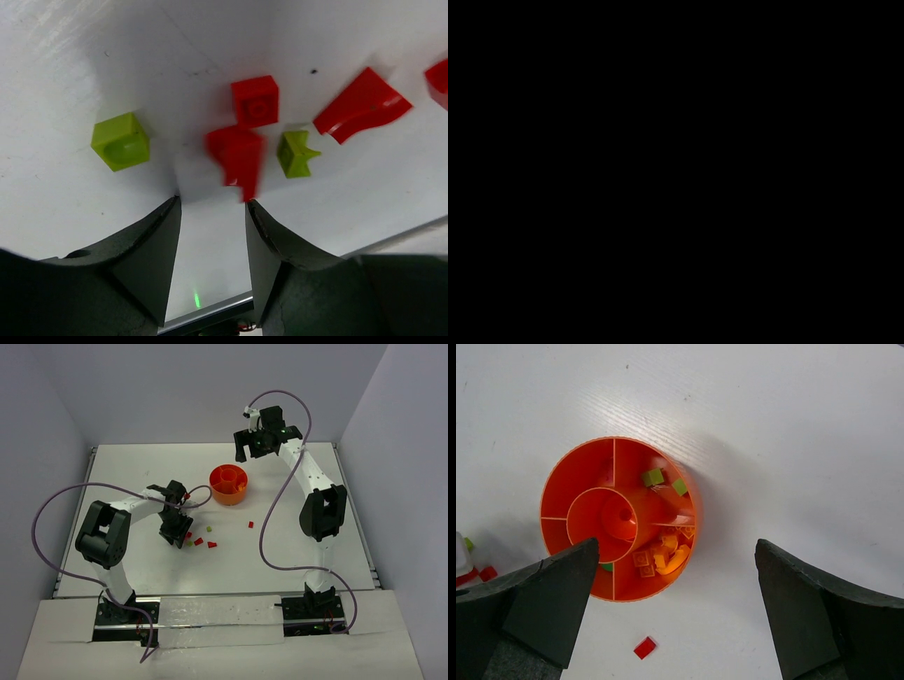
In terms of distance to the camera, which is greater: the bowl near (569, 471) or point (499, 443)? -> Farther: point (499, 443)
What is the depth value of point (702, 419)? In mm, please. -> 315 mm, roughly.
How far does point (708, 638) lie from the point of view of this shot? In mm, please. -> Estimated at 339 mm.
